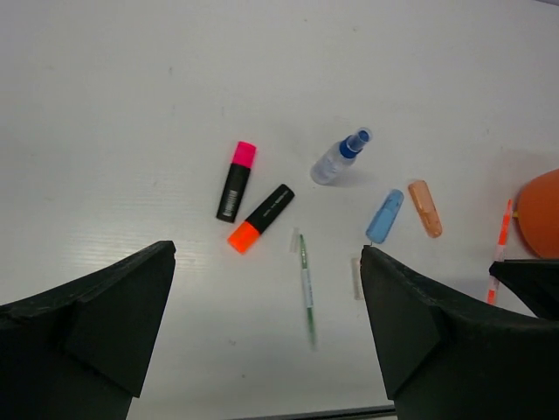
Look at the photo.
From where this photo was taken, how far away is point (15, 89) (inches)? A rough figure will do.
around 16 in
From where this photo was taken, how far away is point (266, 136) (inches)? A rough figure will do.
around 18 in
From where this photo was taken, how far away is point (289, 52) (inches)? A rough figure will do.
around 20 in
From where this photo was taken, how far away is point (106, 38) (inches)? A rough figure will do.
around 17 in
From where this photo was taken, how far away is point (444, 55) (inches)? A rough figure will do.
around 23 in
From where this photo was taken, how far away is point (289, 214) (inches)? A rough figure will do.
around 18 in
